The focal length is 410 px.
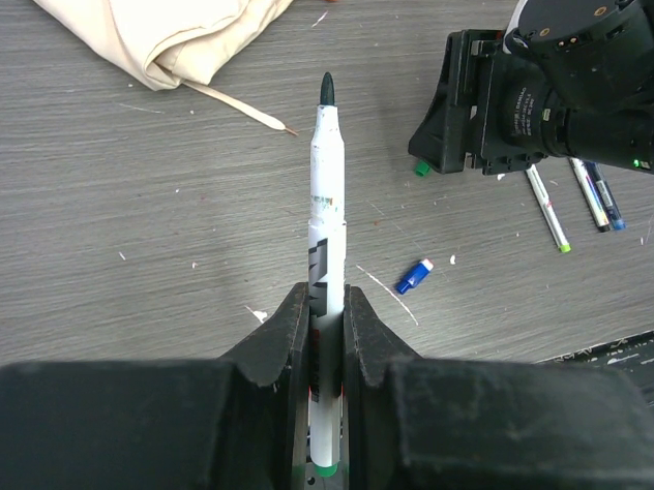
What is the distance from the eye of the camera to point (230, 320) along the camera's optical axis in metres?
0.338

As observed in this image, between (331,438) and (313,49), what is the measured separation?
0.368 m

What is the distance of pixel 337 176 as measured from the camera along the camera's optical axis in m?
0.096

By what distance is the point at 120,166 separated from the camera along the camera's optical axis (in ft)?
1.109

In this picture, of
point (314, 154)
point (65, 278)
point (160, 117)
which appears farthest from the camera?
point (160, 117)

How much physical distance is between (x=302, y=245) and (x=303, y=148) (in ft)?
0.298

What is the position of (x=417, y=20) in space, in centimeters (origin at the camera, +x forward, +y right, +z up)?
(42.4, 9.5, 23.7)

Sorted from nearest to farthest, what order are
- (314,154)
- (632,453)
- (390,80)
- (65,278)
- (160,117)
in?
(632,453) < (314,154) < (65,278) < (160,117) < (390,80)

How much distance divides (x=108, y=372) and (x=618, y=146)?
262mm

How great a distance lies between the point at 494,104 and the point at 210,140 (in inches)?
9.15

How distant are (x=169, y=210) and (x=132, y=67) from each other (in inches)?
4.59

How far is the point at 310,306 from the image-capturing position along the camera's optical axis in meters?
0.112

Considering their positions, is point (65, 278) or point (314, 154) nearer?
point (314, 154)

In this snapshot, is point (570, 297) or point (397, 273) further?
point (570, 297)

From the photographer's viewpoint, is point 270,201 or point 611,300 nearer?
point 270,201

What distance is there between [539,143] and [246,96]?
0.814 feet

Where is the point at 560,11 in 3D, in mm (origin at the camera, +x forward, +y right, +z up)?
(180, 105, 105)

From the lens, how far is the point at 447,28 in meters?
0.430

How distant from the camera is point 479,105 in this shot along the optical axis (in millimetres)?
286

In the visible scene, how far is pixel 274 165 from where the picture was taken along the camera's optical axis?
1.203ft

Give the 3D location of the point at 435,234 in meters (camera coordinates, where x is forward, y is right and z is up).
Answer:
(0.391, 0.104, 0.010)

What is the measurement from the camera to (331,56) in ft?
1.297

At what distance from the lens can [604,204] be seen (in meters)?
0.436
